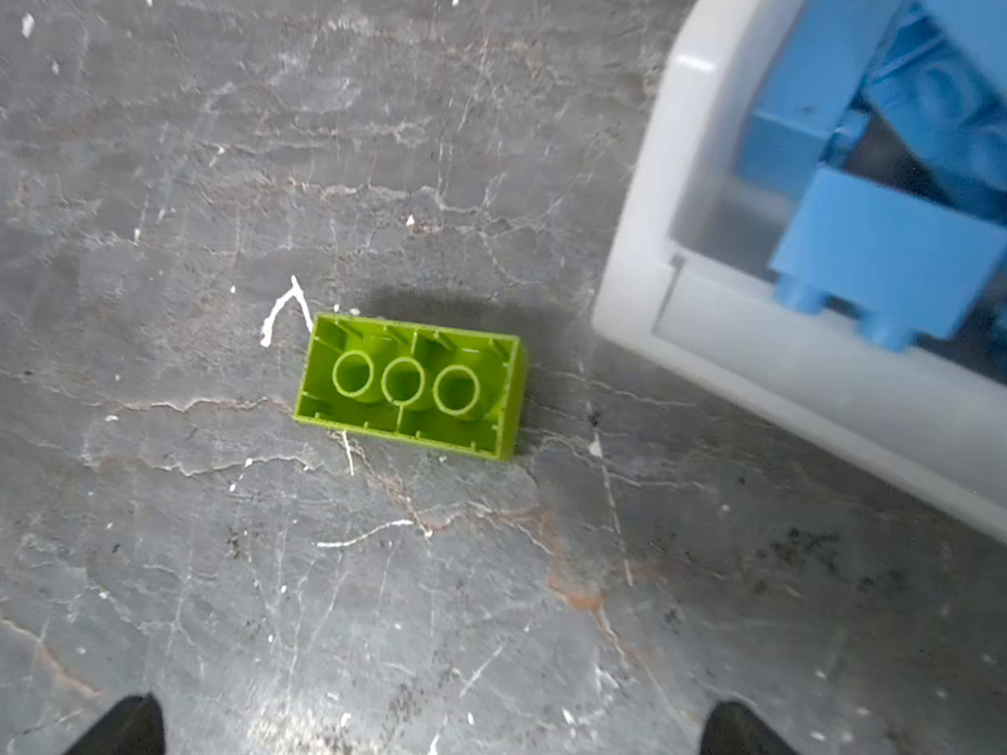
Which way should the camera pan to bring the blue brick seen at (x=874, y=248) to the centre of the view, left or right?
Right.
If the camera fired its flash, would the lime green studded plastic brick seen at (x=406, y=381) catch more of that light than the blue brick seen at (x=874, y=248)?
No.
Picture a shutter sliding down over the image from the top. Which gets covered first: the blue brick seen at (x=874, y=248) or the lime green studded plastic brick seen at (x=406, y=381)?
The blue brick.
Which piece, left or right, would the lime green studded plastic brick seen at (x=406, y=381) land in if the picture were sliced top to bottom at a point between the lime green studded plastic brick seen at (x=406, y=381) and the blue brick seen at (x=874, y=248)?
Left.
If you convert top-origin pixel y to y-up coordinates using y' = height - y, which has the smaller y', the lime green studded plastic brick seen at (x=406, y=381) or the blue brick seen at (x=874, y=248)?
The lime green studded plastic brick.
If this photo were converted to a disparity image with closer points shown lighter, which would be lighter, the blue brick seen at (x=874, y=248) or the lime green studded plastic brick seen at (x=406, y=381)?
The blue brick.
